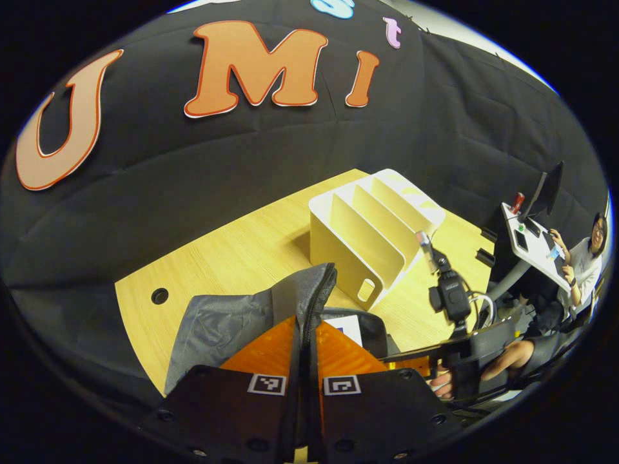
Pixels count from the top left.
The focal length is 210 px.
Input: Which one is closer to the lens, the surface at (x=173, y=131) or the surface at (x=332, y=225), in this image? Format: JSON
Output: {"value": "surface at (x=173, y=131)"}
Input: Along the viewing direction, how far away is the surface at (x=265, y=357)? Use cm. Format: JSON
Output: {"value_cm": 8.3}
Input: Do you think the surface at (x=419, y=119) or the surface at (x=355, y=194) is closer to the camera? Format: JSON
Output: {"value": "surface at (x=355, y=194)"}
